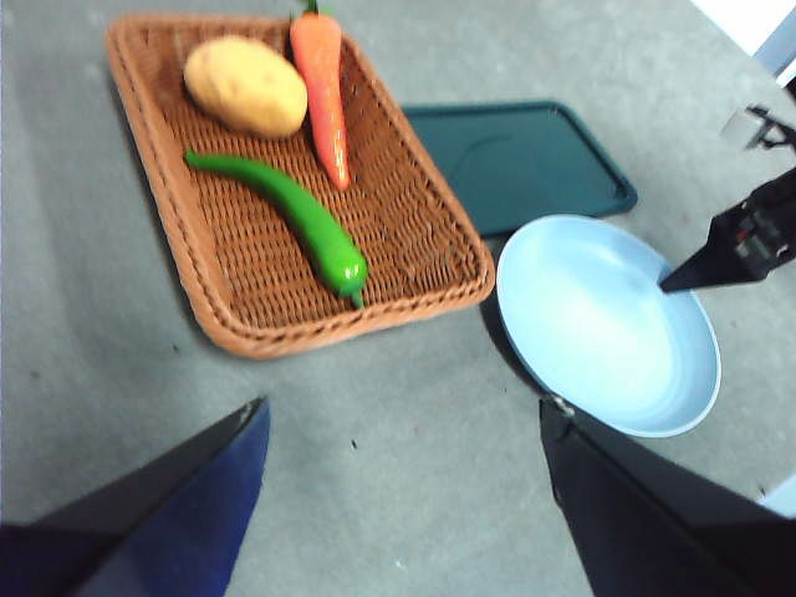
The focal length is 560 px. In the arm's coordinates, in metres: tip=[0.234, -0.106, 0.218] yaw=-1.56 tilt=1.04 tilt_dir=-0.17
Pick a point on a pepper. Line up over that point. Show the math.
Pepper: pixel (314, 228)
Where the gripper would land: (287, 588)
Error right in the image ≈ -0.016 m (as if seen from straight overhead; perspective puts the point's pixel right of the landing spot)
Error up in the image ≈ 0.208 m
Image right, in the arm's axes = (cos(yaw), sin(yaw)) = (cos(-1.56), sin(-1.56)) = (0.011, -1.000)
Image up, in the arm's axes = (-sin(yaw), cos(yaw)) = (1.000, 0.011)
Move = error right × image right + error up × image up = -0.016 × (0.011, -1.000) + 0.208 × (1.000, 0.011) = (0.208, 0.018) m
New position = tip + move = (0.234, -0.106) + (0.208, 0.018) = (0.442, -0.088) m
Length of the move = √(0.208² + 0.018²) = 0.209 m
Lined up before moving (within 0.02 m)? 0.209 ≥ 0.02, so no
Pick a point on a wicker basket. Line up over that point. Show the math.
Wicker basket: pixel (411, 255)
Where the gripper would land: (287, 588)
Error right in the image ≈ 0.058 m
Error up in the image ≈ 0.219 m
Image right, in the arm's axes = (cos(yaw), sin(yaw)) = (cos(-1.56), sin(-1.56)) = (0.011, -1.000)
Image up, in the arm's axes = (-sin(yaw), cos(yaw)) = (1.000, 0.011)
Move = error right × image right + error up × image up = 0.058 × (0.011, -1.000) + 0.219 × (1.000, 0.011) = (0.220, -0.056) m
New position = tip + move = (0.234, -0.106) + (0.220, -0.056) = (0.454, -0.162) m
Length of the move = √(0.220² + (-0.056)²) = 0.227 m
Lined up before moving (within 0.02 m)? 0.227 ≥ 0.02, so no
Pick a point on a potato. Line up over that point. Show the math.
Potato: pixel (245, 86)
Where the gripper would land: (287, 588)
Error right in the image ≈ -0.078 m
Error up in the image ≈ 0.306 m
Image right, in the arm's axes = (cos(yaw), sin(yaw)) = (cos(-1.56), sin(-1.56)) = (0.011, -1.000)
Image up, in the arm's axes = (-sin(yaw), cos(yaw)) = (1.000, 0.011)
Move = error right × image right + error up × image up = -0.078 × (0.011, -1.000) + 0.306 × (1.000, 0.011) = (0.305, 0.081) m
New position = tip + move = (0.234, -0.106) + (0.305, 0.081) = (0.539, -0.025) m
Length of the move = √(0.305² + 0.081²) = 0.316 m
Lined up before moving (within 0.02 m)? 0.316 ≥ 0.02, so no
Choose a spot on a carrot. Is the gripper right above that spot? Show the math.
Carrot: pixel (322, 93)
Where the gripper would land: (287, 588)
Error right in the image ≈ -0.024 m (as if seen from straight overhead; perspective puts the point's pixel right of the landing spot)
Error up in the image ≈ 0.332 m
Image right, in the arm's axes = (cos(yaw), sin(yaw)) = (cos(-1.56), sin(-1.56)) = (0.011, -1.000)
Image up, in the arm's axes = (-sin(yaw), cos(yaw)) = (1.000, 0.011)
Move = error right × image right + error up × image up = -0.024 × (0.011, -1.000) + 0.332 × (1.000, 0.011) = (0.332, 0.028) m
New position = tip + move = (0.234, -0.106) + (0.332, 0.028) = (0.566, -0.078) m
Length of the move = √(0.332² + 0.028²) = 0.333 m
Lined up (within 0.02 m)? 0.333 ≥ 0.02, so no
